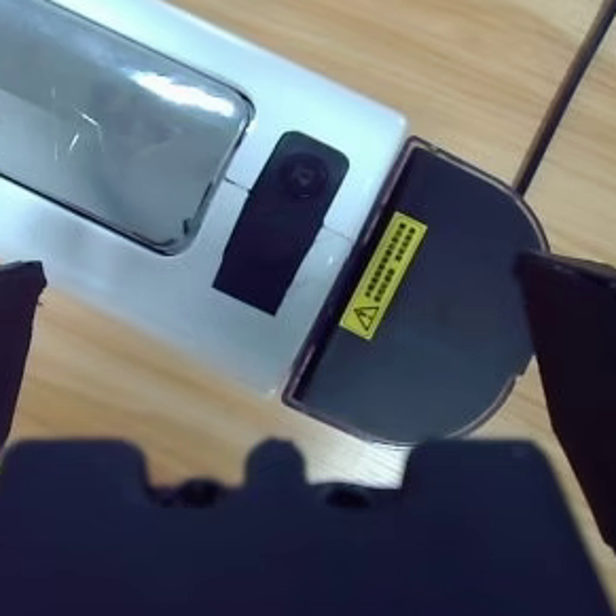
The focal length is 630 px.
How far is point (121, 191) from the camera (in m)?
0.172
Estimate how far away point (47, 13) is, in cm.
17.5
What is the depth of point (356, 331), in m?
0.218
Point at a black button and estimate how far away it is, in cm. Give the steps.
Location: (280, 216)
Endpoints: (239, 300), (318, 143)
Size in the image = sqrt((318 - 239)**2 + (300 - 143)**2) = 176 px
Physical size ~ 4.8 cm
Depth = focal length * physical size / size in the image = 630 * 4.8 / 176 = 17.2 cm
